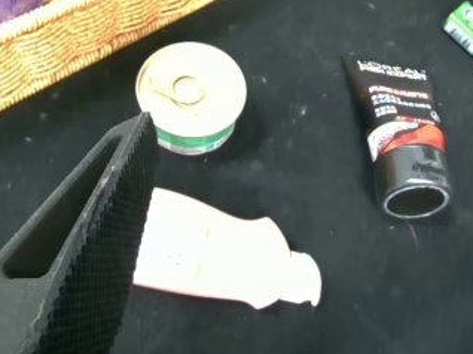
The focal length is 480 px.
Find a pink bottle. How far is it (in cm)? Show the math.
Pixel: (217, 262)
Opposite edges: (223, 299), (241, 219)
Apparent size = √((241 - 223)² + (299 - 219)²) = 82 px
Real size ≈ 4.5 cm
Depth = focal length · real size / apparent size = 480 · 4.5 / 82 = 26.3 cm
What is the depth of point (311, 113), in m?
0.345
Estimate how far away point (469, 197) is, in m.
0.345
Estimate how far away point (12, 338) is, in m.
0.064
